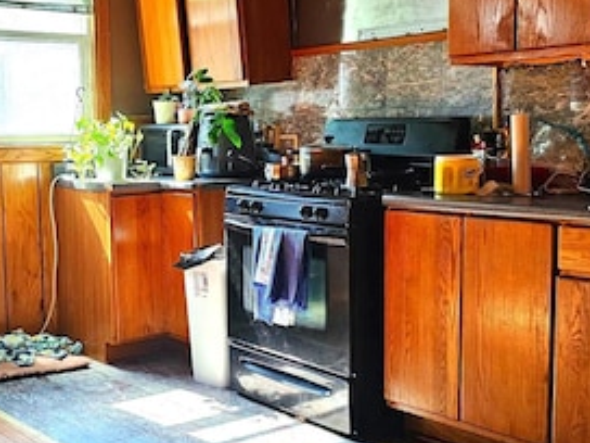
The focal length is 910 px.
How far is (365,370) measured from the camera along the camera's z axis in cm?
332

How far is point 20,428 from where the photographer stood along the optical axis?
3.38 metres

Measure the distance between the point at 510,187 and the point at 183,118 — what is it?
1969 millimetres

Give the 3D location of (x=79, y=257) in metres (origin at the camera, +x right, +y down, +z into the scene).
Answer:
(-1.08, 0.18, 4.47)

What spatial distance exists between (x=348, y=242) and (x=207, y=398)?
1.03 meters

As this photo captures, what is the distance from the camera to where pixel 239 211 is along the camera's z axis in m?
3.75

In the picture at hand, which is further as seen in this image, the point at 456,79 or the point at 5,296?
the point at 5,296

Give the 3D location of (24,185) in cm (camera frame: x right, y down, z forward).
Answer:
(-139, -18, 459)

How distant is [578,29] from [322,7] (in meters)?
1.58

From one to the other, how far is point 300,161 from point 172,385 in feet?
3.74

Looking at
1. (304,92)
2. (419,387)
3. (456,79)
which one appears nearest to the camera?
(419,387)

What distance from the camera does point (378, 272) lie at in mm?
3315

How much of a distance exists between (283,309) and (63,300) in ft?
5.33

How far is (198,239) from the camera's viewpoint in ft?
14.0

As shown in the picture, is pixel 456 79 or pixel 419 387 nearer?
pixel 419 387

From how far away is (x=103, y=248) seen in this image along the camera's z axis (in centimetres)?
426

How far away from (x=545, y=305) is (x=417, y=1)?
1627 mm

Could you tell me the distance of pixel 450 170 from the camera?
325cm

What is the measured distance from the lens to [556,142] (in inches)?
135

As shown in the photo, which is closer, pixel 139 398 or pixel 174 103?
pixel 139 398

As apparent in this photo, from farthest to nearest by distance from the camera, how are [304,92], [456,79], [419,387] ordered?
1. [304,92]
2. [456,79]
3. [419,387]

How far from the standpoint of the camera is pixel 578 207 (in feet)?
9.32

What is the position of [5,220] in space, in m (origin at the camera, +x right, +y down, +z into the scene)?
(-1.48, -0.01, 4.54)
